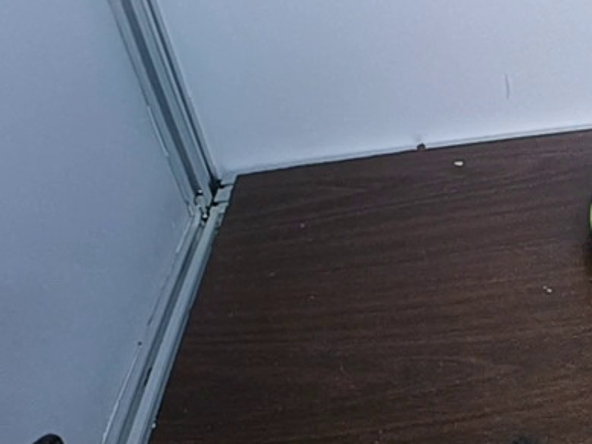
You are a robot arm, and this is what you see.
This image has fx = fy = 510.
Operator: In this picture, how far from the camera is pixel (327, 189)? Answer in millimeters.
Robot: That's 428 millimeters.
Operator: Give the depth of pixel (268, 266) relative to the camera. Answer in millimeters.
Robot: It's about 364 millimeters away.
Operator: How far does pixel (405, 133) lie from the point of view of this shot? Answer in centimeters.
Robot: Roughly 47.1 centimeters from the viewpoint.
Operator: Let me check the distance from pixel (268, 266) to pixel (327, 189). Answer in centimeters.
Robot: Somewhere around 9.8 centimeters.
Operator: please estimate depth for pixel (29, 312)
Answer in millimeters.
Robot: Approximately 250 millimeters.
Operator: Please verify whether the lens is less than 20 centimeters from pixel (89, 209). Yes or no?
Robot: No
